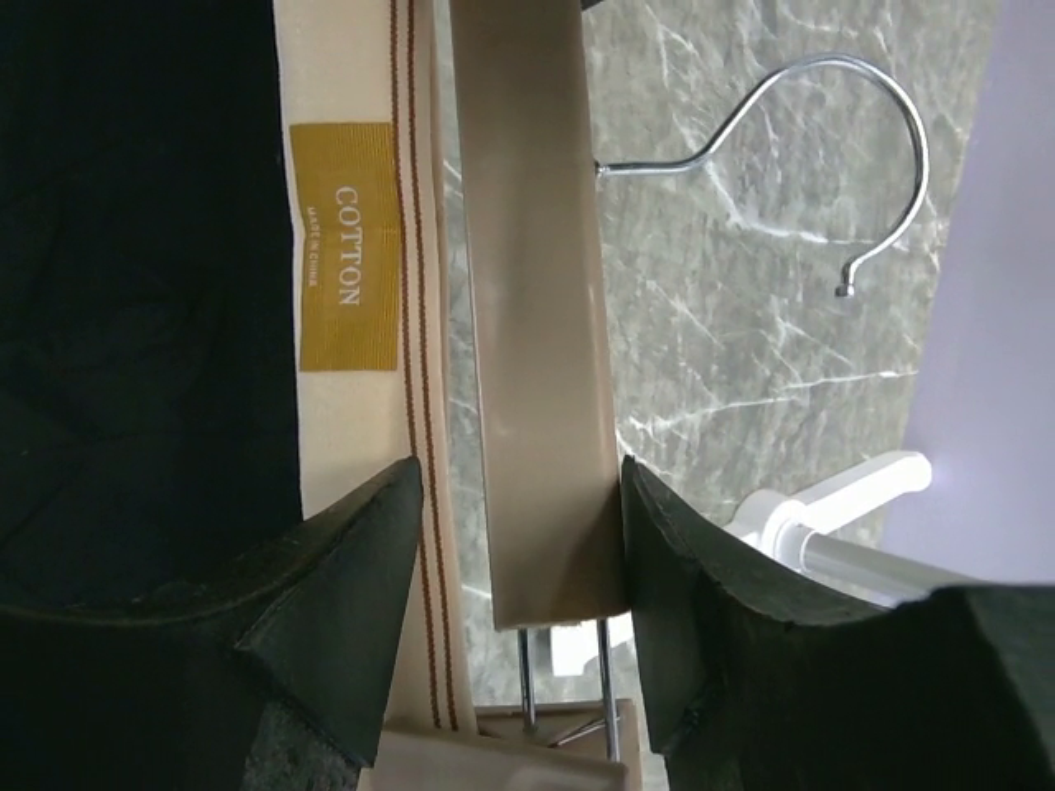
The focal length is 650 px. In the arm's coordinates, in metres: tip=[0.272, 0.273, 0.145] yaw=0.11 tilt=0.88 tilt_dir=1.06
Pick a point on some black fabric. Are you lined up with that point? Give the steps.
Black fabric: pixel (149, 383)
Spot straight below the gripper: (516, 472)
Offset right in the image ≈ -0.064 m
Offset up in the image ≈ 0.007 m
Image right, in the arm's axes = (cos(yaw), sin(yaw)) = (cos(0.11), sin(0.11)) = (0.994, 0.110)
Image up, in the arm's axes = (-sin(yaw), cos(yaw)) = (-0.110, 0.994)
Move = offset right × image right + offset up × image up = -0.064 × (0.994, 0.110) + 0.007 × (-0.110, 0.994) = (-0.064, 0.000) m
Target = tip + move = (0.272, 0.273) + (-0.064, 0.000) = (0.208, 0.273) m
Distance to move = √((-0.064)² + 0.000²) = 0.064 m
Lined up (within 0.02 m)? 0.064 ≥ 0.02, so no
